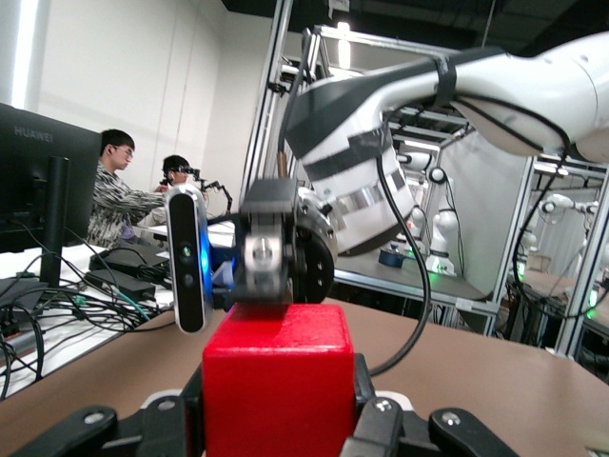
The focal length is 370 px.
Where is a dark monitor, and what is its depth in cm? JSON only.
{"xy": [36, 143], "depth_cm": 84.9}
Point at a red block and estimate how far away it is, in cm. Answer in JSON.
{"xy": [280, 364], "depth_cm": 11.9}
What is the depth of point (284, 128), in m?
0.37
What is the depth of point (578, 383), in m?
1.00
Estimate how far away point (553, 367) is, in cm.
109.7
